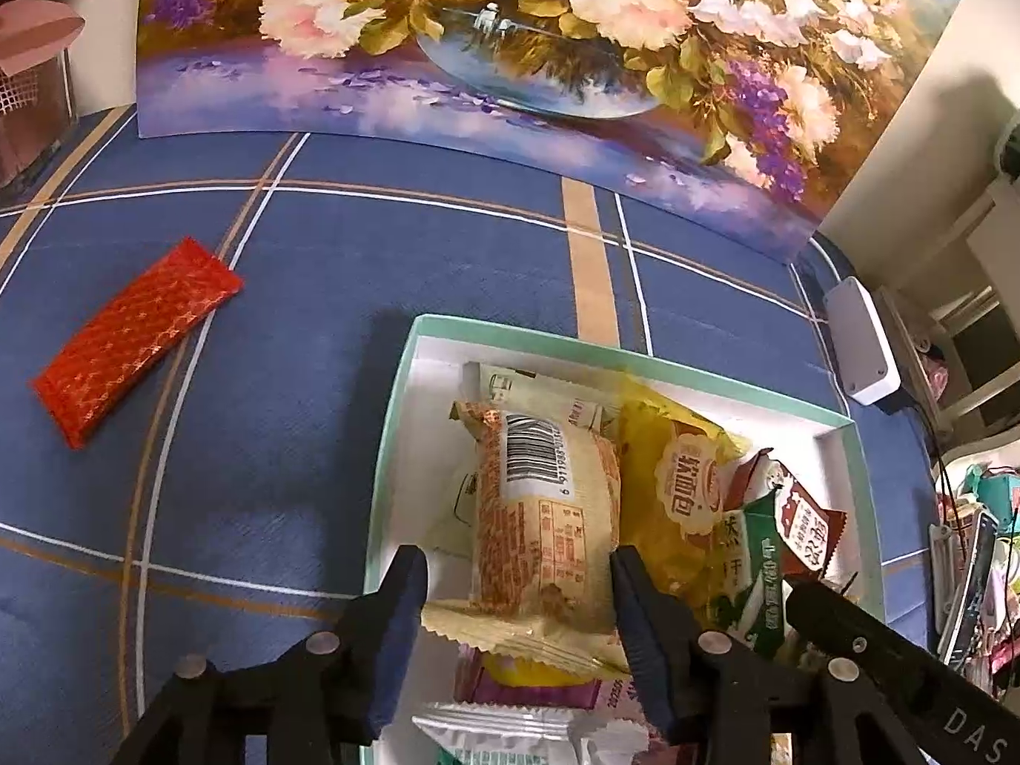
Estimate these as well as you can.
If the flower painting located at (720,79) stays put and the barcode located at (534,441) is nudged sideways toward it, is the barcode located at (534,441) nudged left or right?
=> right
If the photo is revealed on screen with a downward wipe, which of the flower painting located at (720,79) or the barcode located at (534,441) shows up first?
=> the flower painting
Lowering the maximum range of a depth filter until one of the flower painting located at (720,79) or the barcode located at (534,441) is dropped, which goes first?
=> the flower painting
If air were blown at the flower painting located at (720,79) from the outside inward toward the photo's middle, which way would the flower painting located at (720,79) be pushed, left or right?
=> left
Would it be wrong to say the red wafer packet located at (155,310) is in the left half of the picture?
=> no
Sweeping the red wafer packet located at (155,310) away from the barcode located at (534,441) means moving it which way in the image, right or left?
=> left
